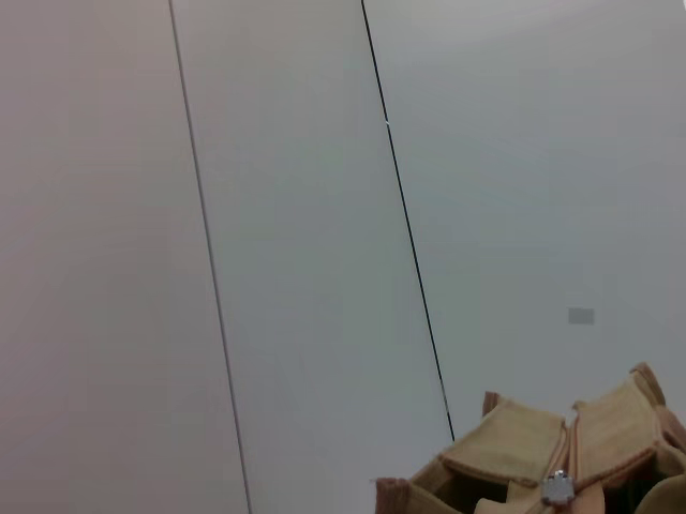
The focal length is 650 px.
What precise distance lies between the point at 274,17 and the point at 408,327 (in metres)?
0.419

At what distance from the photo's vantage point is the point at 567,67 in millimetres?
820

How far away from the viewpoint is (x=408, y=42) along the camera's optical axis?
0.911 meters

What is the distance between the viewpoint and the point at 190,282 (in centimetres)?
56.8

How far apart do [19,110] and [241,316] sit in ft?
0.830

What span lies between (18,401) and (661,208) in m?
0.710

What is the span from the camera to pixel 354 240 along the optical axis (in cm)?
79.9

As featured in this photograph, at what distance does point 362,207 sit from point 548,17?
0.332m

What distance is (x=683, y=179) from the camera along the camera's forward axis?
772mm

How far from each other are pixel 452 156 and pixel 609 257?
23.8 cm

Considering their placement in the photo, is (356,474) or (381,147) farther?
(381,147)

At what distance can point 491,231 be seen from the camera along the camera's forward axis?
0.870m

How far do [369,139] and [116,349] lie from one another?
501mm

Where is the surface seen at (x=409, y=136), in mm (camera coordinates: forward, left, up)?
(914, -103, 173)

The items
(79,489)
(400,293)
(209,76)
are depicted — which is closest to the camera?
(79,489)

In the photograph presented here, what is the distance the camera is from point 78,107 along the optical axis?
518mm

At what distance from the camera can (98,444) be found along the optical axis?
1.502 ft

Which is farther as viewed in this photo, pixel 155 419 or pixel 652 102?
pixel 652 102

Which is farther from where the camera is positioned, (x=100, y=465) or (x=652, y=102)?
(x=652, y=102)

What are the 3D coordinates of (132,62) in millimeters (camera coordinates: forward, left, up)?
(578, 179, 173)

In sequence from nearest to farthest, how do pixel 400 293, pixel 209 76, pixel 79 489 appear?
pixel 79 489 < pixel 209 76 < pixel 400 293

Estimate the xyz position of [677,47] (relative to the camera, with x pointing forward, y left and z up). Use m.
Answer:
(0.761, -0.395, 0.246)

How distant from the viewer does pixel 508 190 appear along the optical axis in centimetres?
85.9
